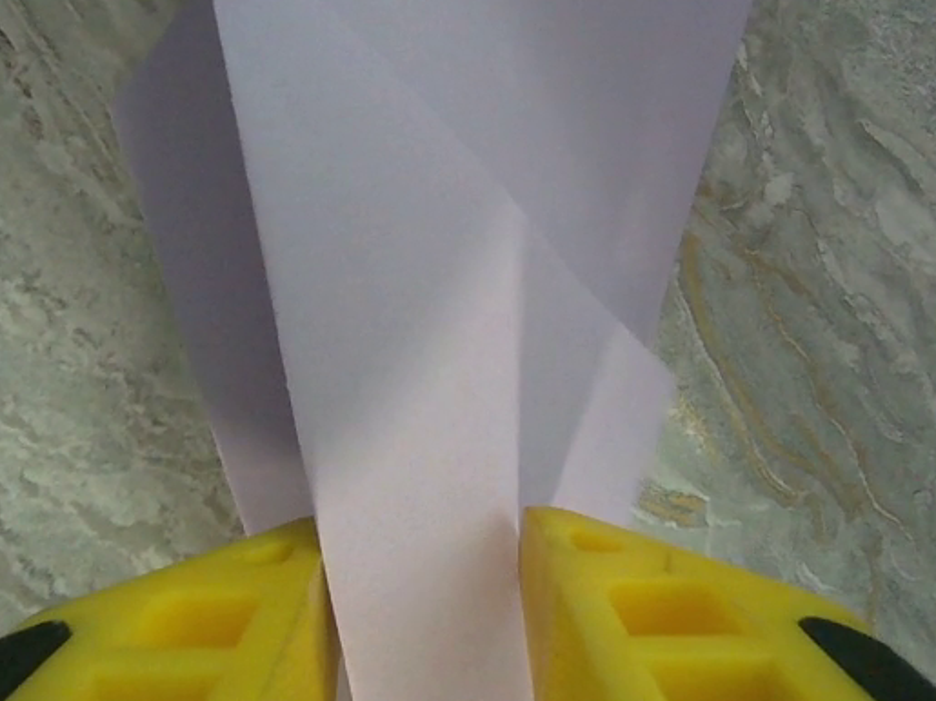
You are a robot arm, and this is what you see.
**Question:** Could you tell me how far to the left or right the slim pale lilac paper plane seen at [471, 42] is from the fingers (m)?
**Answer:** 0.007 right

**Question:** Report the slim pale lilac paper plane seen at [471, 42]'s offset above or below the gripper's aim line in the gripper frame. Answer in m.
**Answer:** 0.057 up

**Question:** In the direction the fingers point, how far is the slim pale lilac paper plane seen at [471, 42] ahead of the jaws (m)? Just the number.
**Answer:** 0.058

